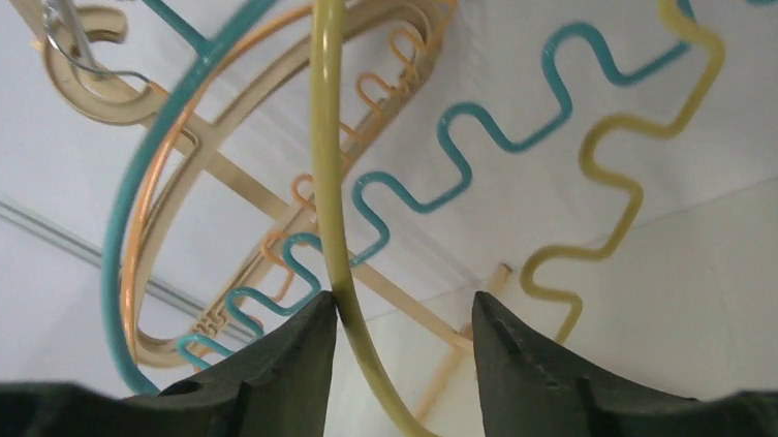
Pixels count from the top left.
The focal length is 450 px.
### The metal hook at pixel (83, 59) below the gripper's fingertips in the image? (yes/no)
No.

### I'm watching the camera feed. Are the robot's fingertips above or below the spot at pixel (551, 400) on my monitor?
Above.

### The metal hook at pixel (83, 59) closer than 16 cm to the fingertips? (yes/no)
No.

